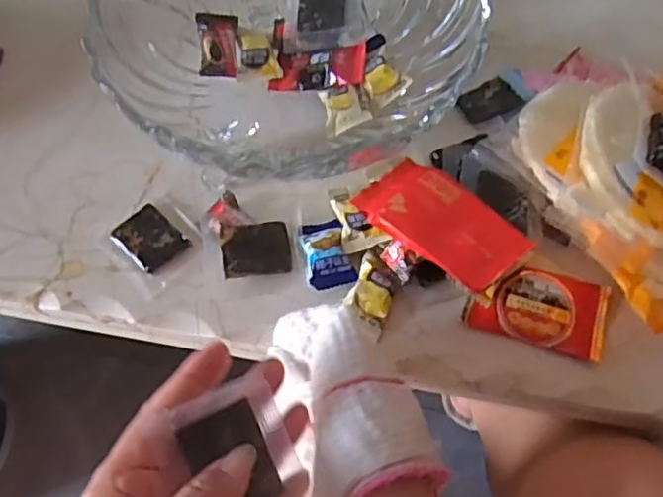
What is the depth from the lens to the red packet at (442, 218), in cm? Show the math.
Edges: (380, 178), (510, 269)
Real size across the line of sight ≈ 9.6 cm
Apparent size = √((510 − 380)² + (269 − 178)²) = 159 px
Focal length ≈ 660 px
Depth = focal length × real size ÷ apparent size = 660 × 9.6 ÷ 159 = 39.8 cm
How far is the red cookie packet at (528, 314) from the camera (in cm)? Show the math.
Edges: (467, 298), (604, 334)
Real size across the line of sight ≈ 8.5 cm
Apparent size = √((604 − 467)² + (334 − 298)²) = 142 px
Depth = focal length × real size ÷ apparent size = 660 × 8.5 ÷ 142 = 39.5 cm
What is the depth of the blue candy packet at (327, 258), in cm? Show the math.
Edges: (320, 223), (335, 287)
Real size across the line of sight ≈ 4.1 cm
Apparent size = √((335 − 320)² + (287 − 223)²) = 66 px
Depth = focal length × real size ÷ apparent size = 660 × 4.1 ÷ 66 = 41.0 cm
